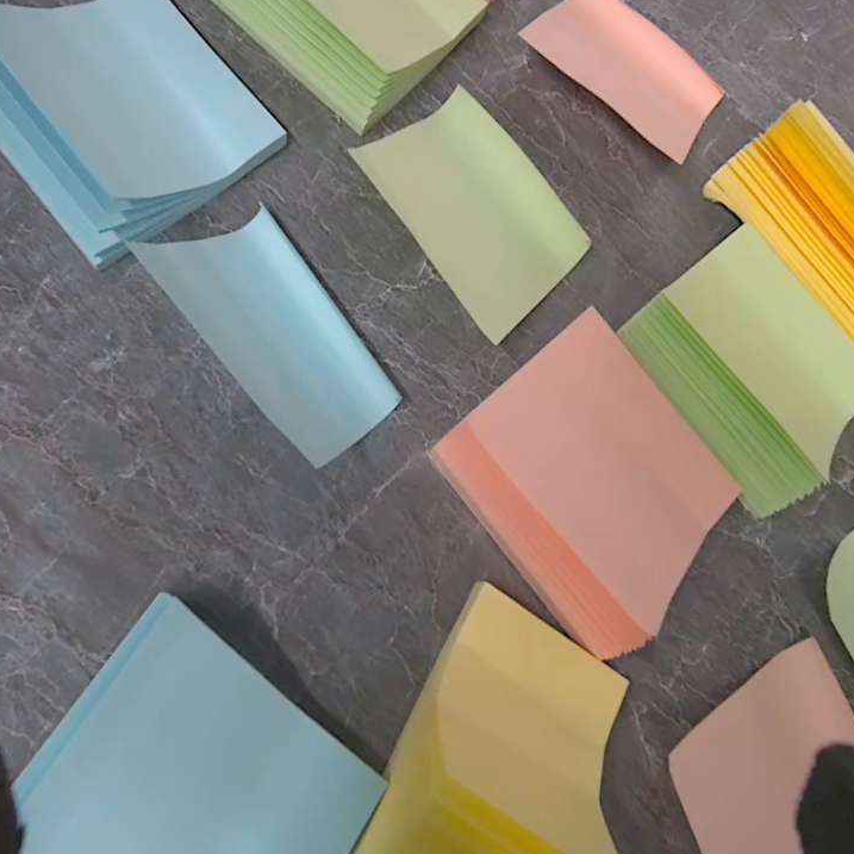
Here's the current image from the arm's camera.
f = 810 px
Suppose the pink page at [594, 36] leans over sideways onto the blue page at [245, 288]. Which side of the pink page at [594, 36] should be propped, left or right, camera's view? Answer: Left.
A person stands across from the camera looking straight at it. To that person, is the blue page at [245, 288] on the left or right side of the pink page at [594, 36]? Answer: Right.
